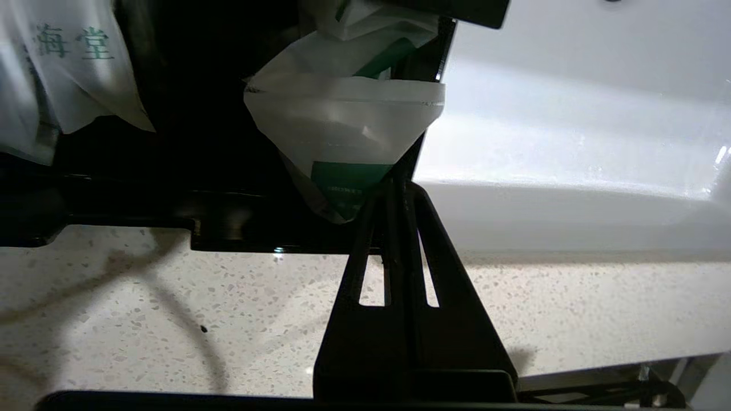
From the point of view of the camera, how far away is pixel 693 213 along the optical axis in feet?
1.425

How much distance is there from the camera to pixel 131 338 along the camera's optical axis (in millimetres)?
216

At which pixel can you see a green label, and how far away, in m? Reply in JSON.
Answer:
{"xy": [344, 184], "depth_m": 0.132}

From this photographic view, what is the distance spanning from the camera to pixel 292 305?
0.763 ft

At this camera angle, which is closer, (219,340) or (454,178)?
(219,340)

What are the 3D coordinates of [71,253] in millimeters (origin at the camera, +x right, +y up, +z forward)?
(-144, -21, 183)

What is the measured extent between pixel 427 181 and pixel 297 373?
0.686ft

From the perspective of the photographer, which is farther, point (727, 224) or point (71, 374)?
point (727, 224)

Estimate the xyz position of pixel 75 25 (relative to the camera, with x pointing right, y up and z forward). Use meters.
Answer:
(-0.089, 0.058, 0.115)

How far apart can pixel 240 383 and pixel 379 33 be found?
241 mm

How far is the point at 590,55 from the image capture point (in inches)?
15.11

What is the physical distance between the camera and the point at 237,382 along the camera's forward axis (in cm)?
25.5

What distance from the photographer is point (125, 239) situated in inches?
7.30

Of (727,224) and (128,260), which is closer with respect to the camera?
(128,260)

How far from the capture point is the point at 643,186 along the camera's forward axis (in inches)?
17.65

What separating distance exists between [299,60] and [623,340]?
0.395m

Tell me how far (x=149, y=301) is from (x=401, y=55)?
0.610ft

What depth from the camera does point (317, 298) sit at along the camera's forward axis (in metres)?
0.235
